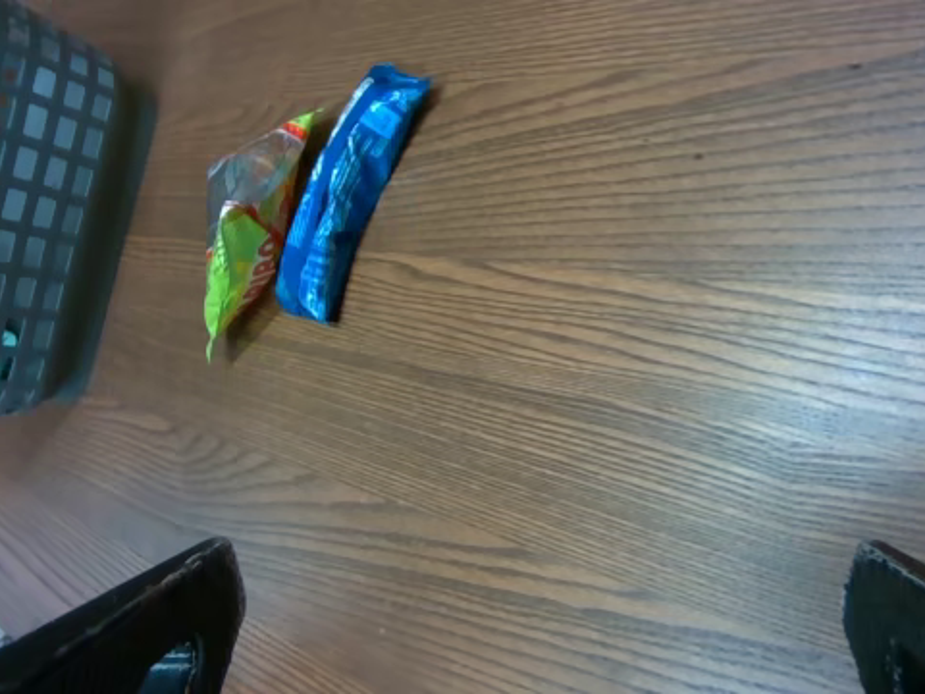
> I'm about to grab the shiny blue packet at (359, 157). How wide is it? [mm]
47 mm
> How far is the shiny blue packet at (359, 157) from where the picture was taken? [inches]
17 in
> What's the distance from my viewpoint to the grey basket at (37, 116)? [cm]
52 cm
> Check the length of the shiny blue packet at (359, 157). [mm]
189 mm
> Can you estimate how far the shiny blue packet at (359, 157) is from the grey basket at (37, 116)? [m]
0.32 m
